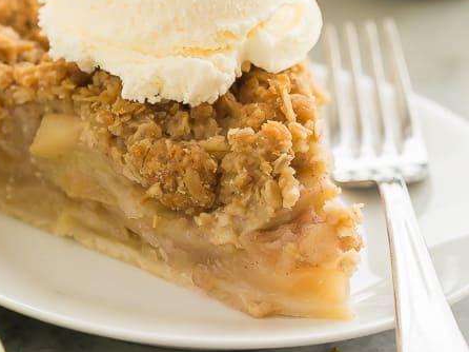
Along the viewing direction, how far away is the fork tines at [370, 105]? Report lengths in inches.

17.9 in

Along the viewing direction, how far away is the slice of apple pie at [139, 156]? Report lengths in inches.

15.5 in

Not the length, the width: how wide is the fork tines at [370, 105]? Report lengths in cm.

2.0 cm

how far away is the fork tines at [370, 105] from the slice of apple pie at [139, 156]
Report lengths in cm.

8.1 cm

